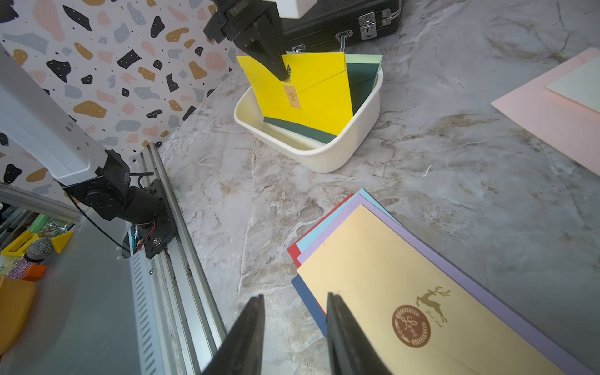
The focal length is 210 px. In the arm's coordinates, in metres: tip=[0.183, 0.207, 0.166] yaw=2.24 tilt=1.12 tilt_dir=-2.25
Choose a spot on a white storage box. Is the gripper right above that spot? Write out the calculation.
White storage box: pixel (323, 158)
Going straight down, the gripper lands at: (361, 326)
Error right in the picture ≈ -0.009 m
Error up in the picture ≈ 0.166 m
Picture right, in the arm's axes = (cos(yaw), sin(yaw)) = (cos(2.24), sin(2.24)) = (-0.620, 0.784)
Picture up, in the arm's axes = (-sin(yaw), cos(yaw)) = (-0.784, -0.620)
Move = error right × picture right + error up × picture up = -0.009 × (-0.620, 0.784) + 0.166 × (-0.784, -0.620) = (-0.125, -0.110) m
Goal = tip + move = (0.183, 0.207) + (-0.125, -0.110) = (0.058, 0.097) m
Length of the move = √((-0.125)² + (-0.110)²) = 0.167 m
Lined up (within 0.02 m)? 0.167 ≥ 0.02, so no
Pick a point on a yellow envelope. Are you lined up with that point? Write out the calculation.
Yellow envelope: pixel (309, 100)
Going straight down, the gripper lands at: (361, 326)
Error right in the picture ≈ -0.017 m
Error up in the picture ≈ 0.257 m
Picture right, in the arm's axes = (cos(yaw), sin(yaw)) = (cos(2.24), sin(2.24)) = (-0.620, 0.784)
Picture up, in the arm's axes = (-sin(yaw), cos(yaw)) = (-0.784, -0.620)
Move = error right × picture right + error up × picture up = -0.017 × (-0.620, 0.784) + 0.257 × (-0.784, -0.620) = (-0.191, -0.173) m
Goal = tip + move = (0.183, 0.207) + (-0.191, -0.173) = (-0.008, 0.034) m
Length of the move = √((-0.191)² + (-0.173)²) = 0.258 m
Lined up (within 0.02 m)? 0.258 ≥ 0.02, so no
